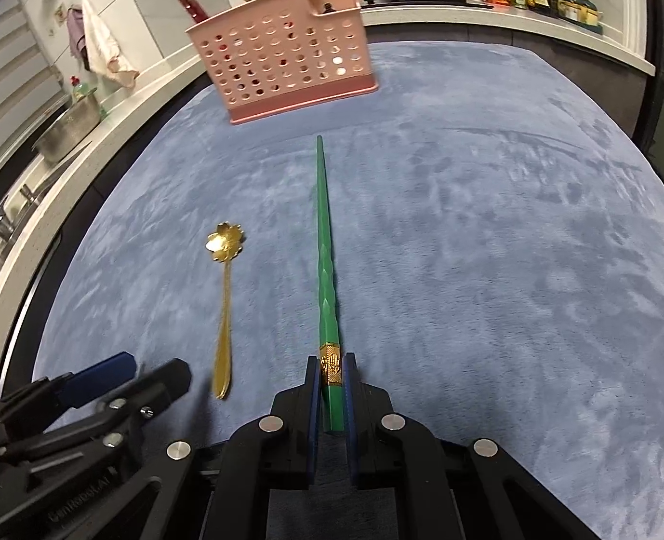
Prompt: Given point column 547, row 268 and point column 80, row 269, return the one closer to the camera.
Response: point column 547, row 268

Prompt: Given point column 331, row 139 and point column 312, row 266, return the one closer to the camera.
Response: point column 312, row 266

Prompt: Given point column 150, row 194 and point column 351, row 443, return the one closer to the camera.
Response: point column 351, row 443

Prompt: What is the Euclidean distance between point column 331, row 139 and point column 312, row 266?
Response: 13.8 cm

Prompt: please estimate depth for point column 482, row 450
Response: 6.0 cm

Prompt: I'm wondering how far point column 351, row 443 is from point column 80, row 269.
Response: 37.2 cm

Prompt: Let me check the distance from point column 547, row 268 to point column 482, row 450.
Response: 12.1 cm

